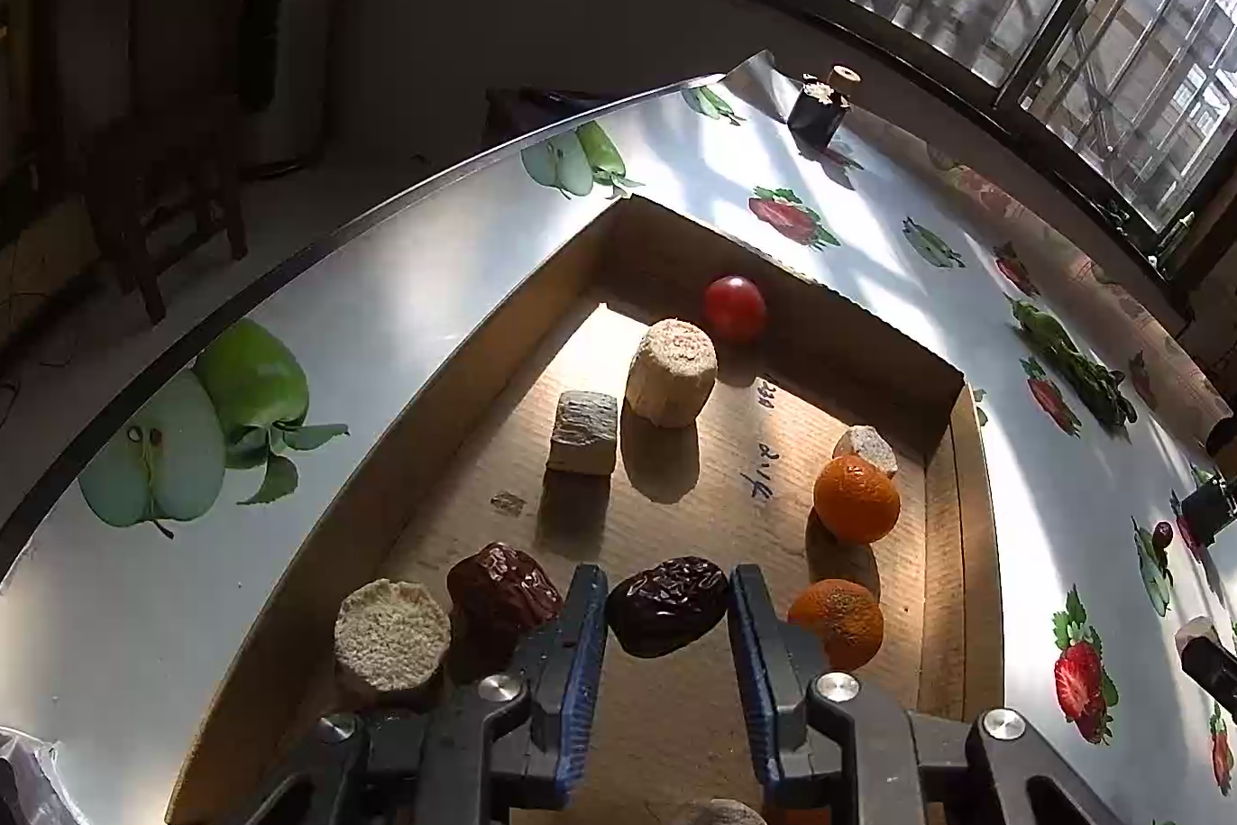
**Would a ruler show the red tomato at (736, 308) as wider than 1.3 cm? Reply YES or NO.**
YES

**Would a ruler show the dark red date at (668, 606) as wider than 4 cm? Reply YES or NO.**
NO

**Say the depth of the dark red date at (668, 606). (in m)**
0.108 m

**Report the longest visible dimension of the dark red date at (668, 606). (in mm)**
27 mm

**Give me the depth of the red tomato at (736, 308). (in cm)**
24.6 cm

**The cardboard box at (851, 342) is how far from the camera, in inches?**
10.6 in

